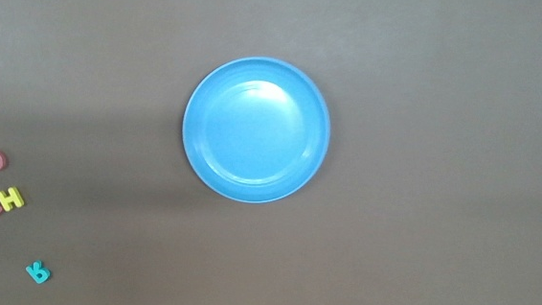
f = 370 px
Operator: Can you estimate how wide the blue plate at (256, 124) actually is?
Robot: 0.199m.
